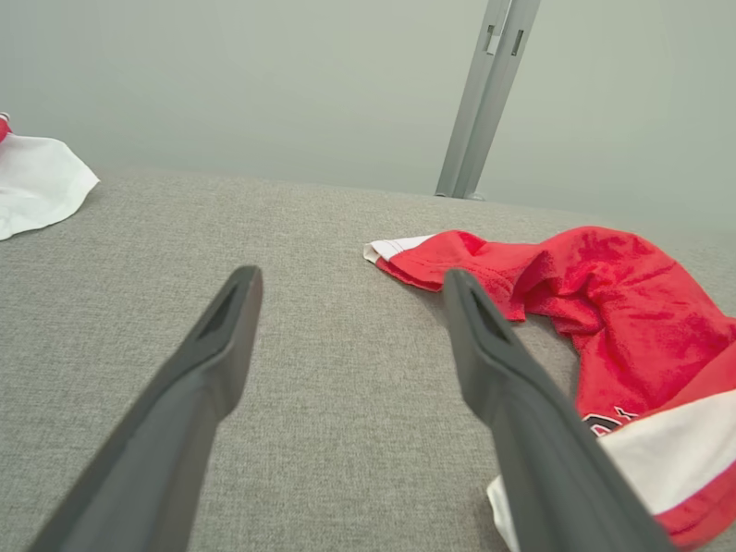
Input: Give me the depth of the surface at x=504, y=269.
Output: 0.257 m
Input: What is the depth value of the surface at x=294, y=175?
Output: 0.719 m
Input: Depth to the surface at x=204, y=185, please.
Output: 0.387 m
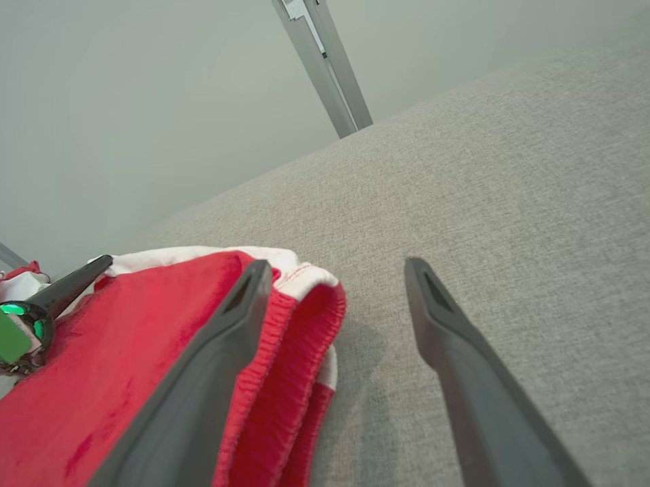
Input: Give me the depth of the surface at x=579, y=237.
Output: 0.151 m
Input: What is the depth value of the surface at x=230, y=113?
Output: 0.645 m
Input: Depth to the surface at x=287, y=241, please.
Output: 0.251 m
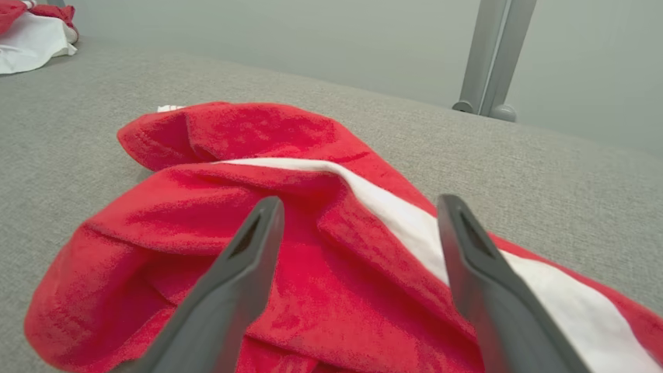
Input: Give me the depth of the surface at x=8, y=1.
Output: 0.436 m
Input: What is the depth value of the surface at x=600, y=80?
Output: 0.526 m
Input: Depth to the surface at x=225, y=151, please.
Output: 0.220 m
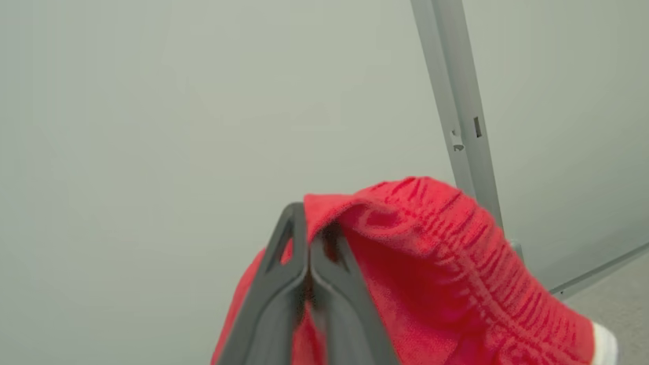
Input: Give me the depth of the surface at x=508, y=5.
Output: 0.553 m
Input: What is the depth value of the surface at x=571, y=82?
Output: 0.615 m
Input: Depth to the surface at x=327, y=66, please.
Output: 0.509 m
